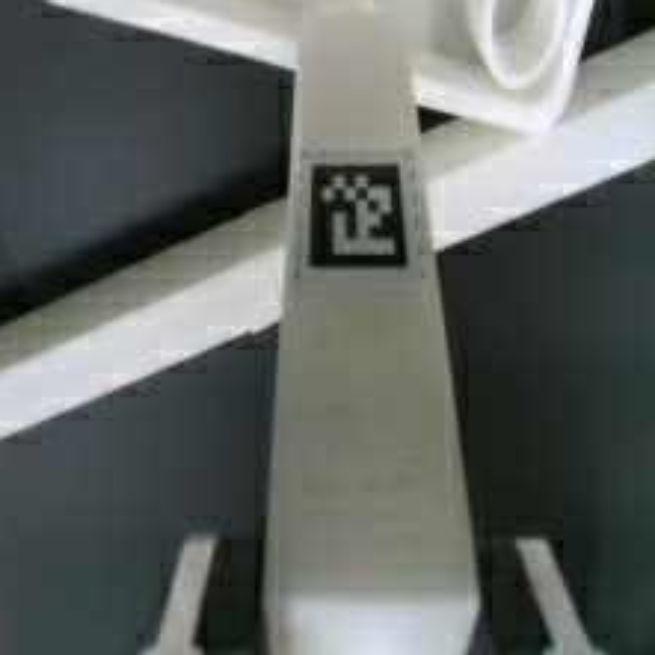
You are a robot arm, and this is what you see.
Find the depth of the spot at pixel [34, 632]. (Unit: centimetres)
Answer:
32.9
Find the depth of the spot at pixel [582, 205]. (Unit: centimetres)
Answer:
24.3
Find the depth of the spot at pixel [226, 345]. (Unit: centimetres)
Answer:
26.3
